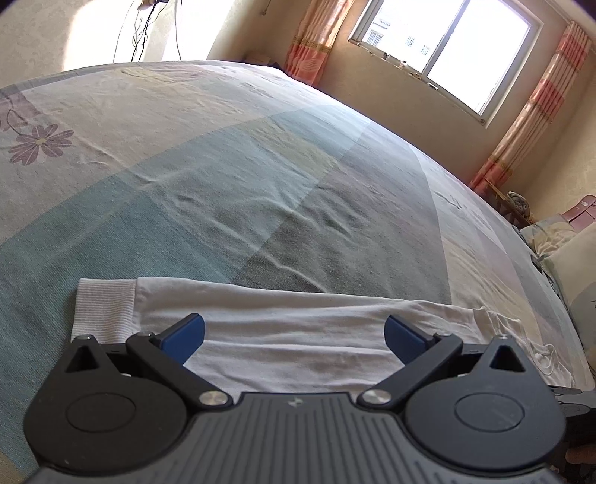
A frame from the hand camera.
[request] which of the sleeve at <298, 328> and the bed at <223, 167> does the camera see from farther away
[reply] the bed
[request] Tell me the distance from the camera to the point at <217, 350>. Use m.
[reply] 0.162 metres
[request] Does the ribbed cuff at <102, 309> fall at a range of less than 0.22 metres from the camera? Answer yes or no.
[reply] yes
